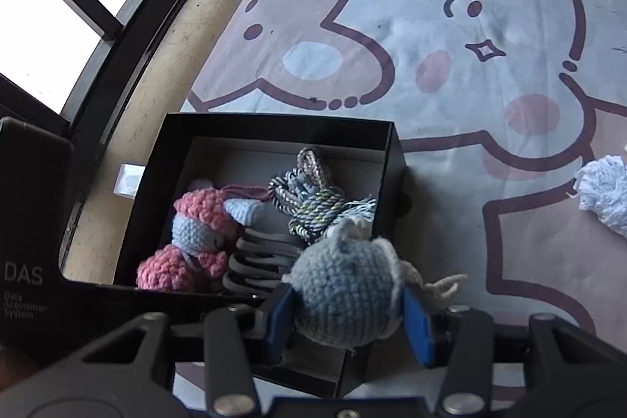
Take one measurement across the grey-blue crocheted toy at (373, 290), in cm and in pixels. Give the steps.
Actual size ≈ 4.0 cm
Endpoints: (333, 228), (397, 327)
Size in pixels = √((397 − 333)² + (327 − 228)²) = 118 px
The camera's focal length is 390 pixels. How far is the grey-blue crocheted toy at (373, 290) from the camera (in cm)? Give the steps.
Depth = focal length × actual size ÷ size in pixels = 390 × 4.0 ÷ 118 = 13.2 cm
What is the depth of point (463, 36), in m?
0.332
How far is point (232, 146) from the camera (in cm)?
33.3
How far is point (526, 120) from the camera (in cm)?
29.3
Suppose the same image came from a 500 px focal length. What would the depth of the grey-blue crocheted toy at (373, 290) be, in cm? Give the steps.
Depth = focal length × actual size ÷ size in pixels = 500 × 4.0 ÷ 118 = 16.9 cm
